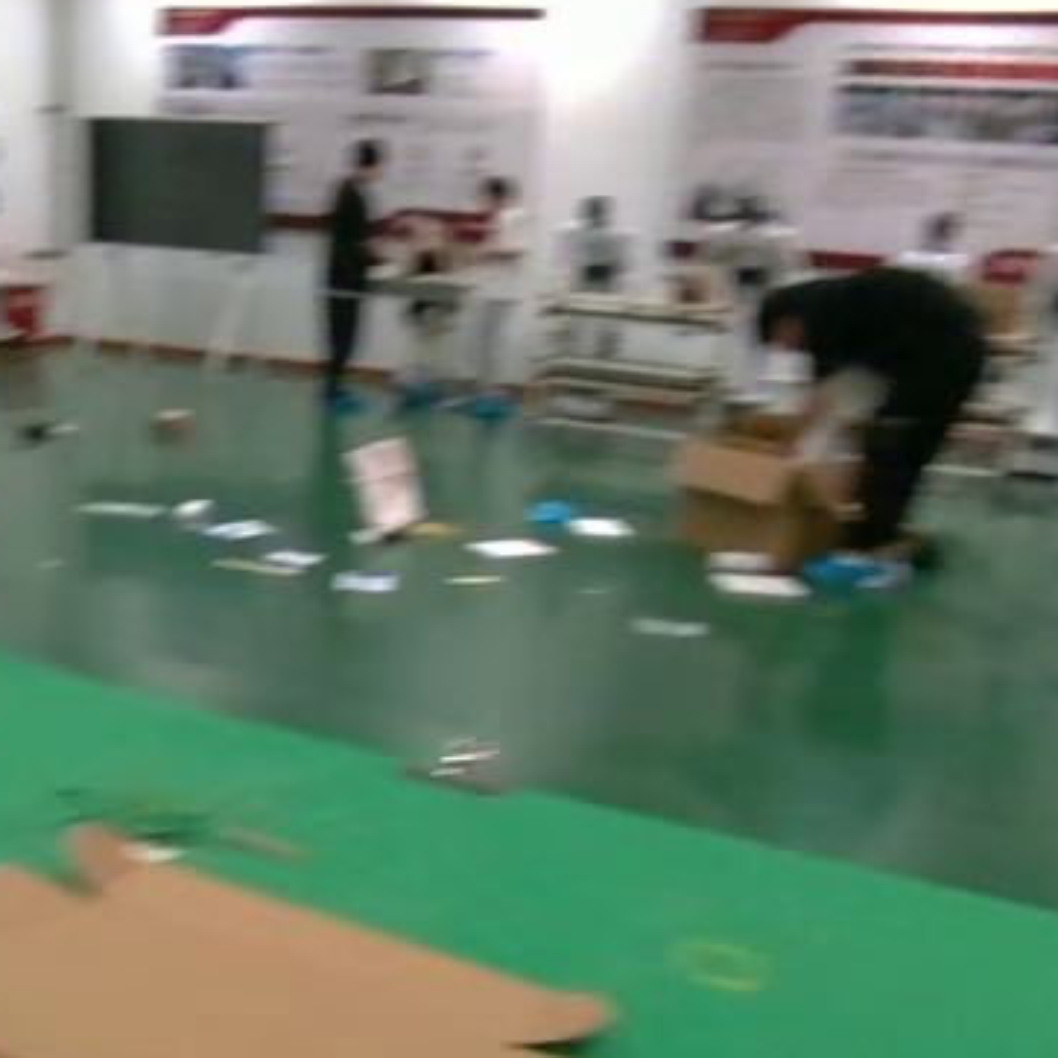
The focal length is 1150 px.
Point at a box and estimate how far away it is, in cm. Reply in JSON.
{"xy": [749, 498], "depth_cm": 413.7}
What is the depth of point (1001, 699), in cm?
317.2
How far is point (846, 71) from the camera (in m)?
5.804
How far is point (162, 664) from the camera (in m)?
3.061
